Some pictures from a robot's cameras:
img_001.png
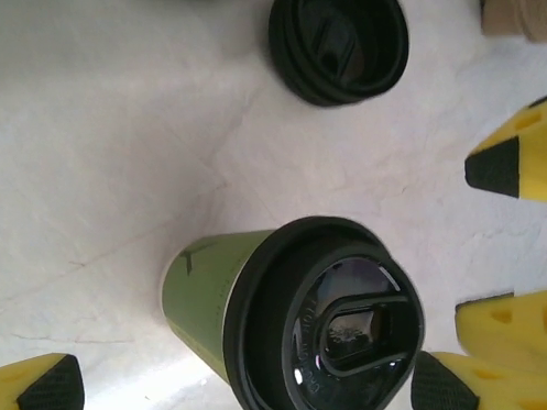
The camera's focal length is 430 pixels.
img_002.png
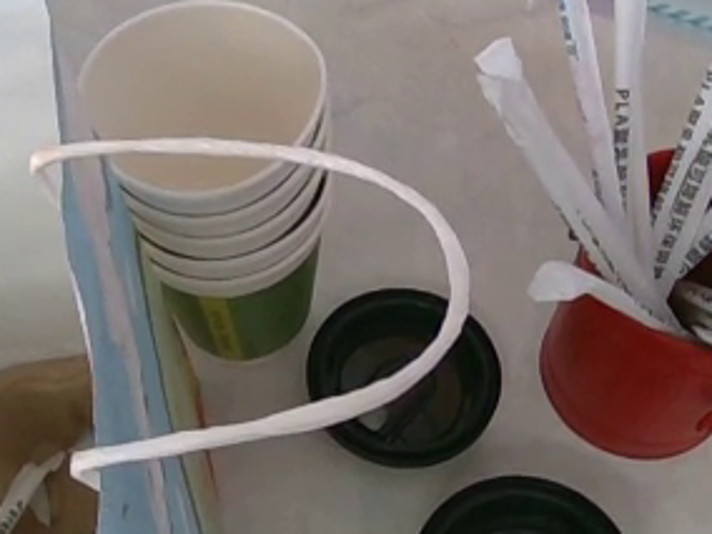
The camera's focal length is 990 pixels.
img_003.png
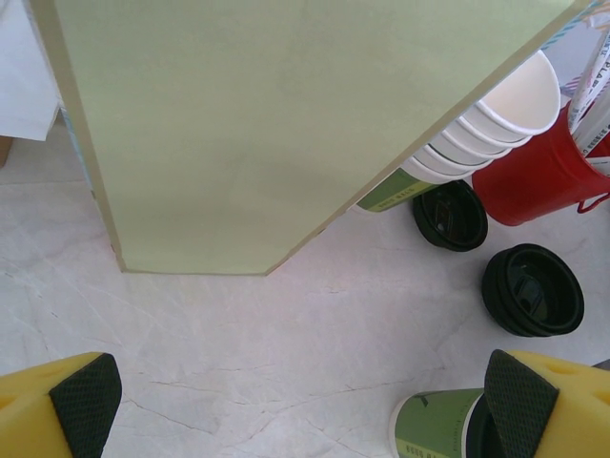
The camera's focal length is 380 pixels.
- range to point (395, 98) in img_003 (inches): 4.1
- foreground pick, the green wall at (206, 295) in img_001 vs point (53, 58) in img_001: green wall at (206, 295) in img_001
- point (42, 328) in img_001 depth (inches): 8.1
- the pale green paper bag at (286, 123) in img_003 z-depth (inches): 4.4
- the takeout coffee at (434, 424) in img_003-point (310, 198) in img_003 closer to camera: point (310, 198) in img_003
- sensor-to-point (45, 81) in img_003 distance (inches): 9.2
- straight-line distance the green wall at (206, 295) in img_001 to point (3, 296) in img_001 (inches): 4.1
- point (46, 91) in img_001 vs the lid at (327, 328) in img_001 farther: point (46, 91) in img_001
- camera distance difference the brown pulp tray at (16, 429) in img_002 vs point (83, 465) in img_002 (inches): 10.2
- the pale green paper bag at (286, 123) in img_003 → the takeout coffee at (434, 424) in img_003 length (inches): 9.3
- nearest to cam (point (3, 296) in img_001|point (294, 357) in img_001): point (294, 357) in img_001
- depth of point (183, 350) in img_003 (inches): 10.5
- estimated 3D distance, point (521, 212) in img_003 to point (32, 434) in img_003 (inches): 17.7
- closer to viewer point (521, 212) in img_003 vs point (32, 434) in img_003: point (32, 434) in img_003
